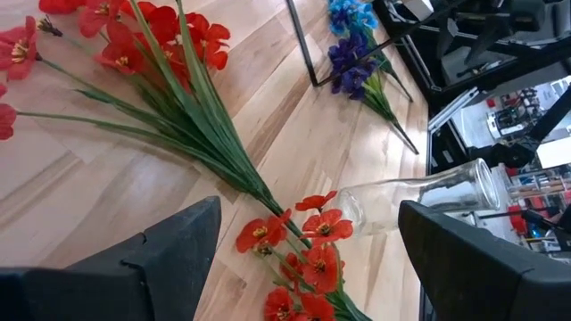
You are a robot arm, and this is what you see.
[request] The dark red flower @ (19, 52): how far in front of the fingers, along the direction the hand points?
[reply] 6.2 centimetres.
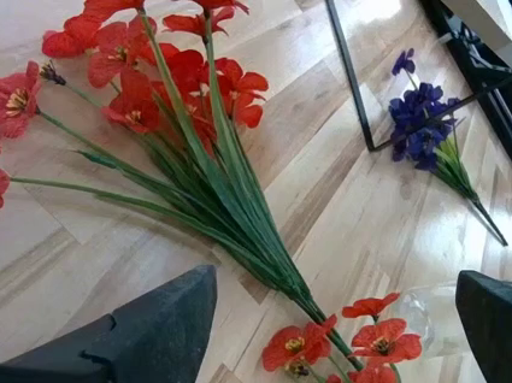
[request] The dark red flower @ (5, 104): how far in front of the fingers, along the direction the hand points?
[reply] 7.2 centimetres.
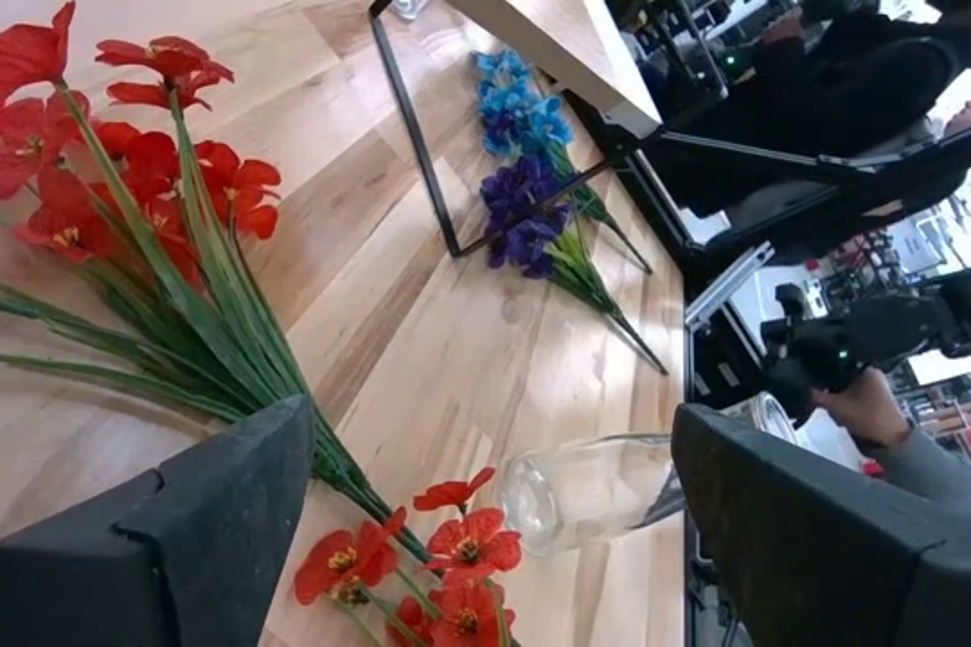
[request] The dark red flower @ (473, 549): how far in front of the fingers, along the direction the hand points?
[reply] 6.5 centimetres.
